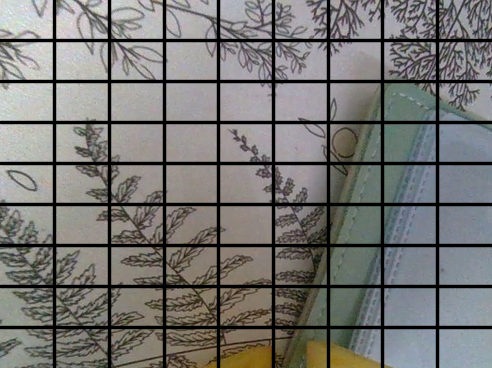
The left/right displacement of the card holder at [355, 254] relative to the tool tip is 1.6 centimetres right.
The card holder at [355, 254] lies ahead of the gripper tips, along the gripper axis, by 1.0 centimetres.
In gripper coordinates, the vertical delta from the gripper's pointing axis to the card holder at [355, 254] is 2.6 centimetres up.
